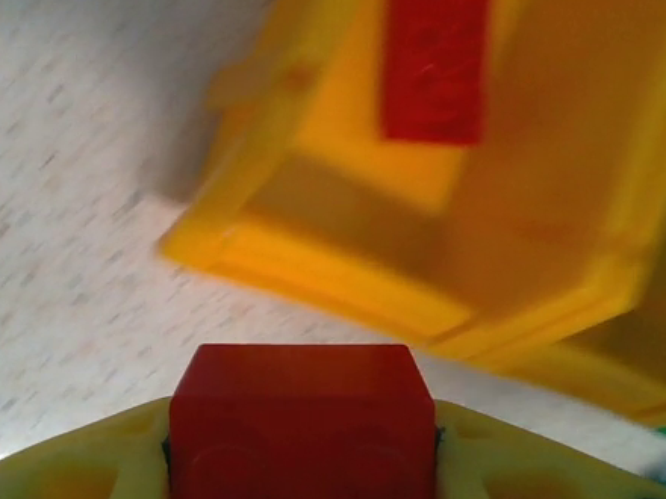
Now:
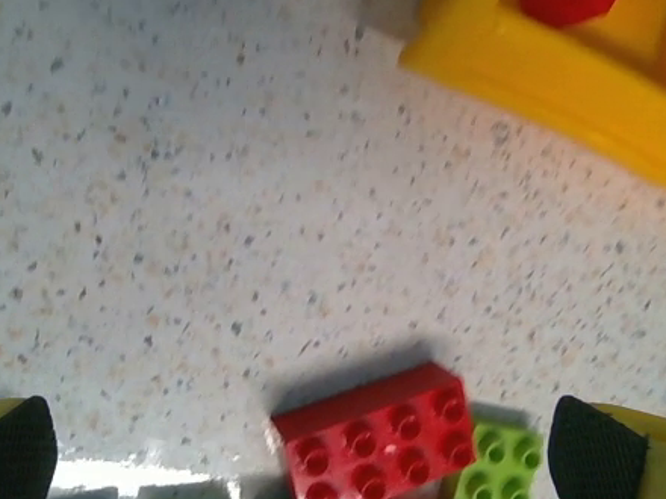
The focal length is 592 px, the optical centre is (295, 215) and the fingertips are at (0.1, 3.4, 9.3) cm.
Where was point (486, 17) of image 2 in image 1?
[229, 225]
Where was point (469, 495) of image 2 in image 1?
out of view
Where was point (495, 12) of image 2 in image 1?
[238, 220]
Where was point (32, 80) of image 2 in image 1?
out of view
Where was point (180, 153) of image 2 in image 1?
out of view
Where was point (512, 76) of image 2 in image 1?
[267, 267]
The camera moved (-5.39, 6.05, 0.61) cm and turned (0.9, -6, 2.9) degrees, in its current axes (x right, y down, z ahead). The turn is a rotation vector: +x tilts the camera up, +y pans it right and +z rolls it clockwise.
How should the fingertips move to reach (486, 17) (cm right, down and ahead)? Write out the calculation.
Match in image 1: (229, 225)
Lens distortion: small
Corrected for the turn = (229, 225) rotated by (-0.9, 6, -2.9) degrees = (292, 236)
Parallax in y = 236 - 17 = 219 px
Pixels from centre = 236 - 215 = 21 px
Depth = (focal length * move down - pixels from centre * move ahead) / parallax = (592 * 6.05 - 21 * 0.61) / 219 = (3581.6 - 12.81) / 219 = 3568.79 / 219 = 16.3 cm
Right of the camera = (x - centre x) * depth / focal length = (486 - 295) * 16.3 / 592 = 5.3 cm
Down from the camera = (y - centre y) * depth / focal length = (17 - 215) * 16.3 / 592 = -5.5 cm
Offset = (right, down, depth) - fingertips = (5.3, -5.5, 16.3) - (0.1, 3.4, 9.3) = (5.2, -8.9, 7.0) cm
If I closed now, would that point be between the fingertips? no
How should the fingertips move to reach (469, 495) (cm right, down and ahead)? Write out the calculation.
Match in image 1: out of view, so can't triangulate
Depth by eye ~ 20.9 cm
Right of the camera = (x - centre x) * depth / focal length = (469 - 295) * 20.9 / 592 = 6.1 cm
Down from the camera = (y - centre y) * depth / focal length = (495 - 215) * 20.9 / 592 = 9.9 cm
Offset = (right, down, depth) - fingertips = (6.1, 9.9, 20.9) - (0.1, 3.4, 9.3) = (6.0, 6.5, 11.6) cm
If I closed now, would that point be between the fingertips? no
